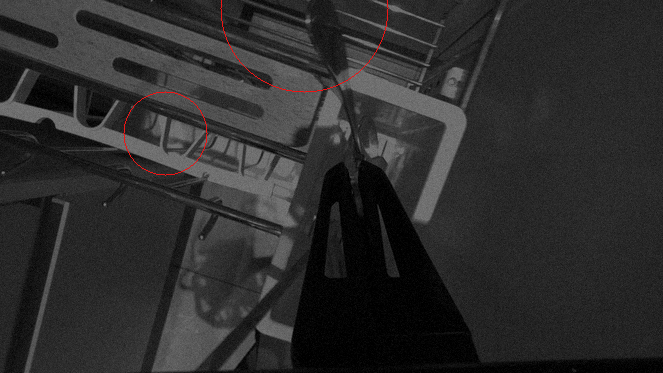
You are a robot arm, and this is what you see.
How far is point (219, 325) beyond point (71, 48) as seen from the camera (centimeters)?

73.5 cm.

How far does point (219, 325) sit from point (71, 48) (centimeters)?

88.2 cm.

